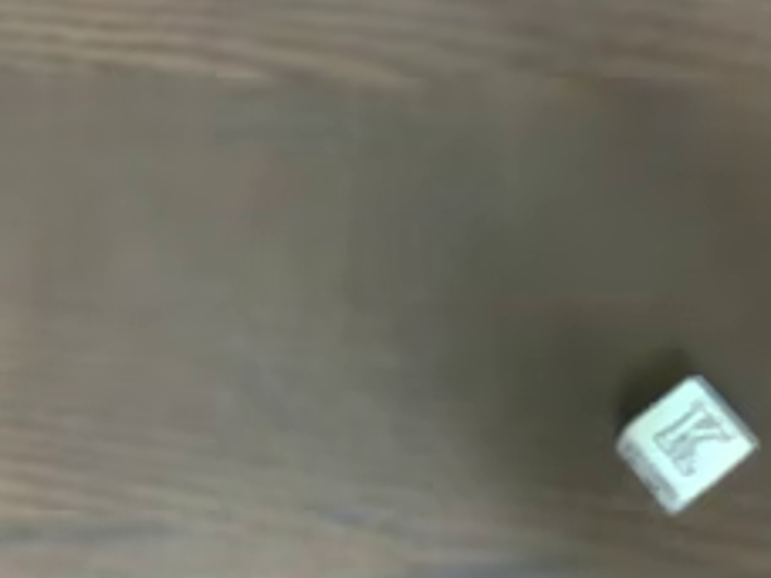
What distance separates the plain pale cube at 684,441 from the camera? 35.7 centimeters
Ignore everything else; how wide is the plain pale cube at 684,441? 3.8 centimeters
